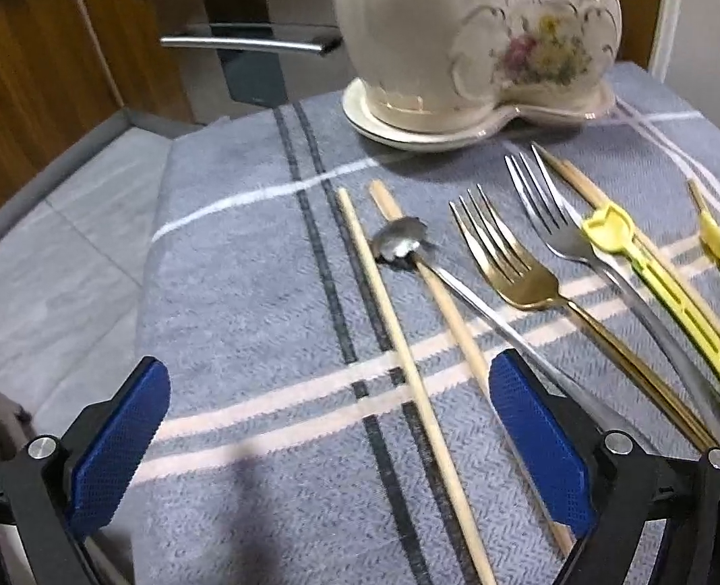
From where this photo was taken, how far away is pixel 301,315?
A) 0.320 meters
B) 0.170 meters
B
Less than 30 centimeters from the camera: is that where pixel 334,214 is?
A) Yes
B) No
A
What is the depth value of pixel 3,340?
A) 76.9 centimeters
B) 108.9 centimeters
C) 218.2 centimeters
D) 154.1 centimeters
A
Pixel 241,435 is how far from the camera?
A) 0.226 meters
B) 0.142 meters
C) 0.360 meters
B
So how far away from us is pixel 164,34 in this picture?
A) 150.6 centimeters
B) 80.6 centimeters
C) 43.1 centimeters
B
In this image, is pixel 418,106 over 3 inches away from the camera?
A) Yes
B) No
A
